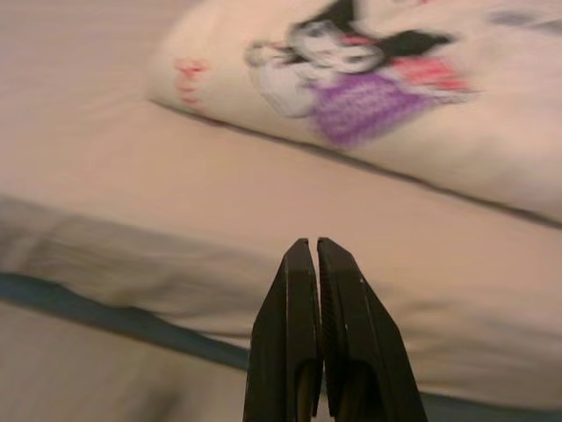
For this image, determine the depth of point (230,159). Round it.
The estimated depth of point (230,159) from the camera is 46 cm.
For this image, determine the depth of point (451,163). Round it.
The estimated depth of point (451,163) from the camera is 39 cm.
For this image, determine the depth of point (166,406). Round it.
The estimated depth of point (166,406) from the camera is 79 cm.
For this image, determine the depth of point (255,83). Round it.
The estimated depth of point (255,83) from the camera is 46 cm.
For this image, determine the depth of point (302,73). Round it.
The estimated depth of point (302,73) from the camera is 44 cm.
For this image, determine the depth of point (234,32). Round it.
The estimated depth of point (234,32) from the camera is 49 cm.
